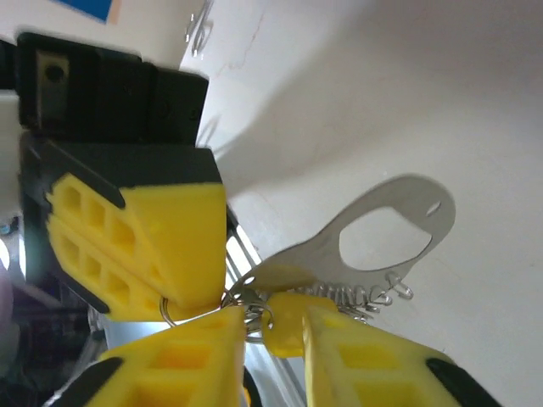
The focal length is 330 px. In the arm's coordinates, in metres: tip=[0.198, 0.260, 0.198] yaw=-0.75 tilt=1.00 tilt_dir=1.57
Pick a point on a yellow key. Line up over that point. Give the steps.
Yellow key: at (283, 334)
Going straight down, the gripper lands at: (294, 319)
Offset right in the picture ≈ -0.003 m
Offset up in the picture ≈ -0.004 m
Picture right, in the arm's axes = (cos(yaw), sin(yaw)) = (cos(-0.75), sin(-0.75)) = (0.732, -0.682)
Picture up, in the arm's axes = (-sin(yaw), cos(yaw)) = (0.682, 0.732)
Move = offset right × picture right + offset up × picture up = -0.003 × (0.732, -0.682) + (-0.004) × (0.682, 0.732) = (-0.005, -0.001) m
Goal = tip + move = (0.198, 0.260) + (-0.005, -0.001) = (0.193, 0.259) m
Length of the move = √((-0.005)² + (-0.001)²) = 0.005 m
Lined up before the move (within 0.02 m)? 0.005 < 0.02, so yes
